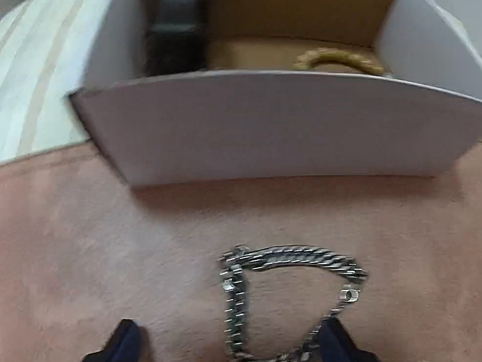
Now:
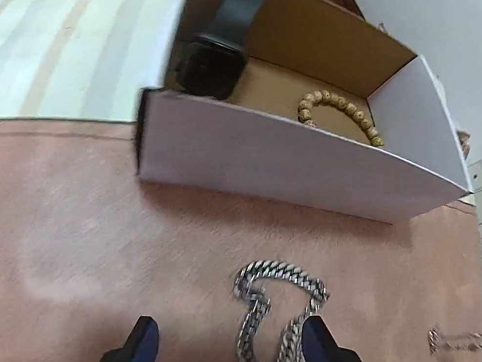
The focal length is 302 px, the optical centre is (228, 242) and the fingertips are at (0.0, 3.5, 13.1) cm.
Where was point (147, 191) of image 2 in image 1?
[140, 198]
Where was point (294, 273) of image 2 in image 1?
[318, 255]
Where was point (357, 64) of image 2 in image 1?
[345, 9]
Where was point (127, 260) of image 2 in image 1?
[128, 271]
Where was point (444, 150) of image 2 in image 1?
[461, 70]
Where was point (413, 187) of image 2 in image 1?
[435, 119]
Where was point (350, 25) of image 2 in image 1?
out of view
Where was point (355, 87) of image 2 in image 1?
[354, 36]
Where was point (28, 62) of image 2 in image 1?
[19, 107]
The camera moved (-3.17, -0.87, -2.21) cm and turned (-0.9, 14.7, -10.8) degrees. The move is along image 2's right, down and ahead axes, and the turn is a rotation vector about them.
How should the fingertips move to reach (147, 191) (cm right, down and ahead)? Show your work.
Same point in image 1: (140, 198)
Lens distortion: small
Corrected for the turn = (140, 198) rotated by (0.9, -14.7, 10.8) degrees = (59, 162)
Disparity in x = 59 - 147 = -88 px
Pixels from centre = 59 - 228 = -169 px
Depth = (focal length * move right - pixels from centre * move ahead) / disparity = (302 * (-3.17) - (-169) * (-2.21)) / (-88) = (-957.34 - 373.49) / (-88) = -1330.83 / (-88) = 15.1 cm
Right of the camera ~ -4.2 cm
Down from the camera ~ -2.7 cm
Offset = (right, down, depth) - fingertips = (-4.2, -2.7, 15.1) - (0.0, 3.5, 13.1) = (-4.2, -6.2, 2.0) cm
Between the fingers? no
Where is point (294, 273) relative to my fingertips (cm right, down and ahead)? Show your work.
Same point in image 1: (318, 255)
Lens distortion: small
Corrected for the turn = (318, 255) rotated by (0.9, -14.7, 10.8) degrees = (235, 259)
Disparity in x = 235 - 294 = -59 px
Pixels from centre = 235 - 228 = 7 px
Depth = (focal length * move right - pixels from centre * move ahead) / disparity = (302 * (-3.17) - 7 * (-2.21)) / (-59) = (-957.34 - (-15.47)) / (-59) = -941.87 / (-59) = 16.0 cm
Right of the camera = (x - centre x) * depth / focal length = (294 - 228) * 16.0 / 302 = 3.5 cm
Down from the camera = (y - centre y) * depth / focal length = (273 - 242) * 16.0 / 302 = 1.6 cm
Offset = (right, down, depth) - fingertips = (3.5, 1.6, 16.0) - (0.0, 3.5, 13.1) = (3.5, -1.9, 2.9) cm
Between the fingers? no
